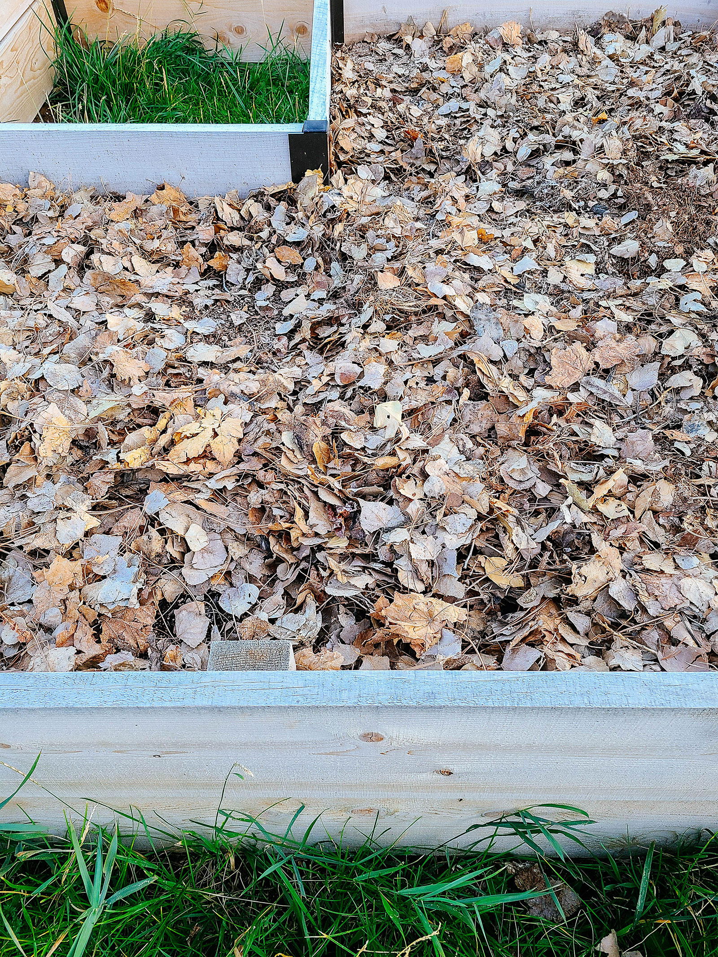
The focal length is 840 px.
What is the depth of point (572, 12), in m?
1.62
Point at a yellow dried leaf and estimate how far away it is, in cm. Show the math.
Location: (418, 619)
Endpoints: (377, 616), (465, 618)
Size in pixels = sqrt((465 - 377)**2 + (618 - 616)**2) = 88 px
Actual size ~ 8.3 cm
Distance from the camera = focal length * actual size / size in pixels = 840 * 8.3 / 88 = 79.2 cm
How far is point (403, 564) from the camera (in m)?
0.82
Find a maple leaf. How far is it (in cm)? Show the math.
Location: (209, 436)
Endpoints: (169, 452), (242, 428)
Size in pixels = sqrt((242 - 169)**2 + (452 - 428)**2) = 77 px
Actual size ~ 8.3 cm
Distance from the camera = focal length * actual size / size in pixels = 840 * 8.3 / 77 = 90.5 cm
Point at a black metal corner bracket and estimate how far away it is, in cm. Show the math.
Location: (310, 149)
Endpoints: (299, 182), (318, 120)
Size in pixels = sqrt((318 - 299)**2 + (182 - 120)**2) = 65 px
Actual size ~ 9.2 cm
Distance from the camera = focal length * actual size / size in pixels = 840 * 9.2 / 65 = 118.9 cm
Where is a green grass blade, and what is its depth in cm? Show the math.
Location: (644, 882)
Endpoints: (637, 923), (654, 840)
Size in pixels = sqrt((654 - 637)**2 + (923 - 840)**2) = 85 px
Actual size ~ 7.0 cm
Distance from the camera = focal length * actual size / size in pixels = 840 * 7.0 / 85 = 69.2 cm
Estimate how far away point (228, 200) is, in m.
1.24
